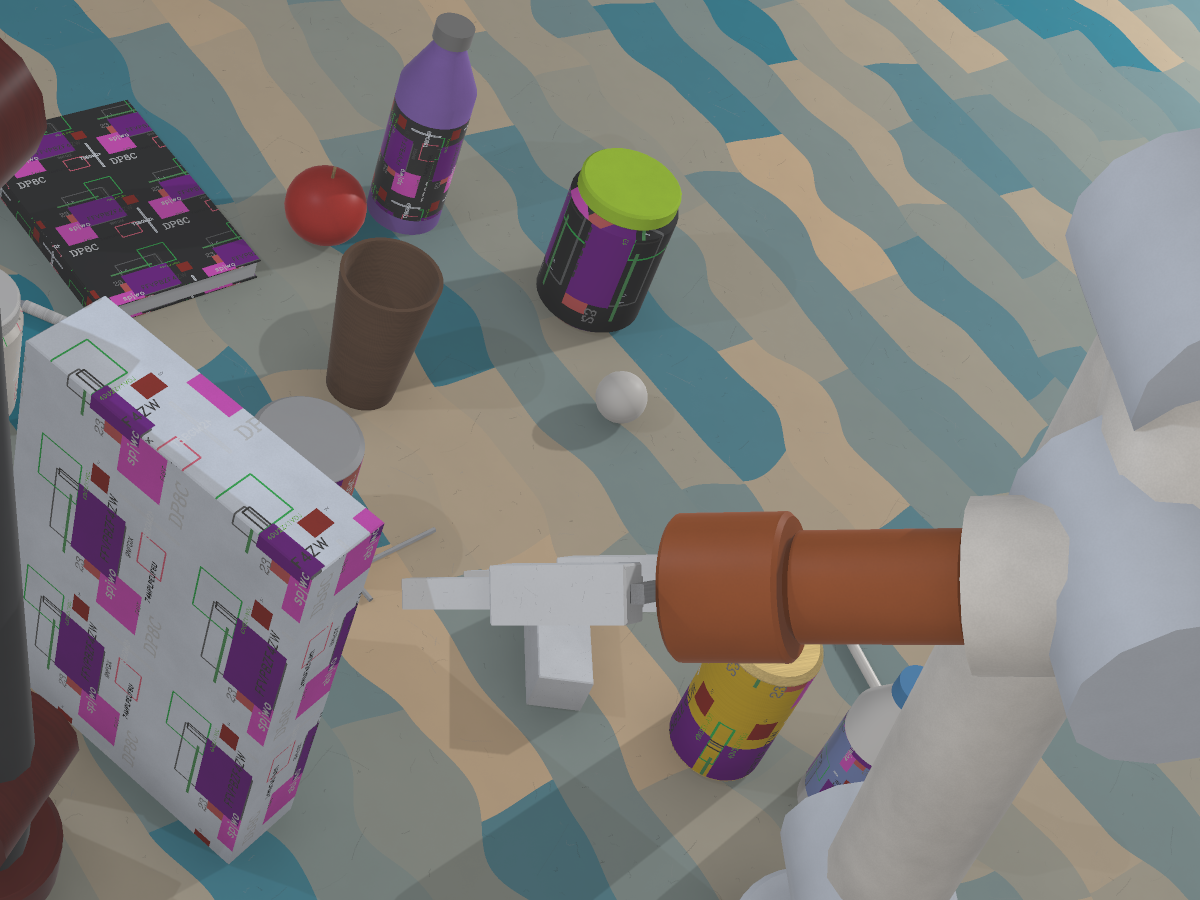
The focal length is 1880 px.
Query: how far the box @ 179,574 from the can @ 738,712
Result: The actual distance between the box @ 179,574 and the can @ 738,712 is close to 1.3 feet.
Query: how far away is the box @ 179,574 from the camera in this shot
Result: The camera is separated from the box @ 179,574 by 3.2 feet.
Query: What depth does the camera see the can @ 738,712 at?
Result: The z-distance from the camera to the can @ 738,712 is 3.9 feet.
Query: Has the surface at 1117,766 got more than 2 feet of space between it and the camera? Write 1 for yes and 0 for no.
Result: 1
